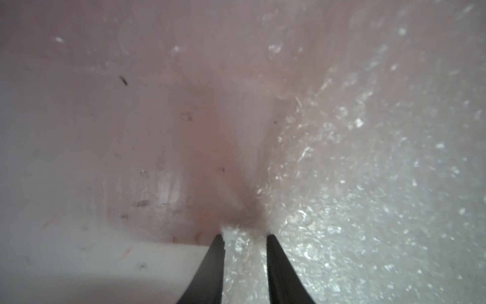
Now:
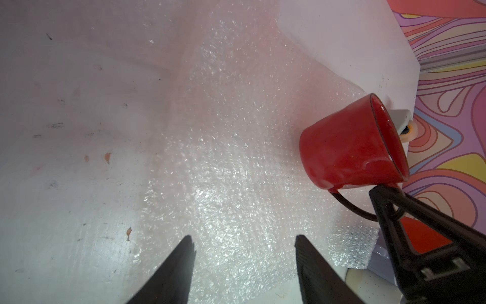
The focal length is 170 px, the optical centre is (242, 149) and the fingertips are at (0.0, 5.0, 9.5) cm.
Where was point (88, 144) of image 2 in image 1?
[177, 224]
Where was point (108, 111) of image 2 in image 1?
[199, 180]
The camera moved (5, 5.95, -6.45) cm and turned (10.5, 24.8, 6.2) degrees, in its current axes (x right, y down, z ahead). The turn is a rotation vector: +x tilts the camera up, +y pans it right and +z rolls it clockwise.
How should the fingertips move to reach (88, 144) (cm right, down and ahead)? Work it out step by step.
Match in image 1: (177, 224)
Lens distortion: small
Without the rotation = (177, 224) rotated by (-10.5, -24.8, -6.2) degrees = (65, 318)
Parallax in y = 318 - 144 = 174 px
Pixels from centre = 318 - 149 = 169 px
Depth = (focal length * move down - pixels from centre * move ahead) / parallax = (170 * 5.95 - 169 * (-6.45)) / 174 = (1011.5 - (-1090.05)) / 174 = 2101.55 / 174 = 12.1 cm
Right of the camera = (x - centre x) * depth / focal length = (88 - 242) * 12.1 / 170 = -11.0 cm
Down from the camera = (y - centre y) * depth / focal length = (144 - 149) * 12.1 / 170 = -0.4 cm
Offset = (right, down, depth) - fingertips = (-11.0, -0.4, 12.1) - (0.0, 5.0, 9.5) = (-11.0, -5.4, 2.6) cm
Would the fingertips close on that exact spot? no
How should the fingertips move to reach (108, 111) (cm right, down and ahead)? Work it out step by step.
Match in image 1: (199, 180)
Lens distortion: small
Without the rotation = (199, 180) rotated by (-10.5, -24.8, -6.2) degrees = (105, 238)
Parallax in y = 238 - 111 = 127 px
Pixels from centre = 238 - 149 = 89 px
Depth = (focal length * move down - pixels from centre * move ahead) / parallax = (170 * 5.95 - 89 * (-6.45)) / 127 = (1011.5 - (-574.05)) / 127 = 1585.55 / 127 = 12.5 cm
Right of the camera: about -9.9 cm
Down from the camera: about -2.6 cm
Offset = (right, down, depth) - fingertips = (-9.9, -2.6, 12.5) - (0.0, 5.0, 9.5) = (-9.9, -7.6, 3.0) cm
Would the fingertips close on that exact spot? no
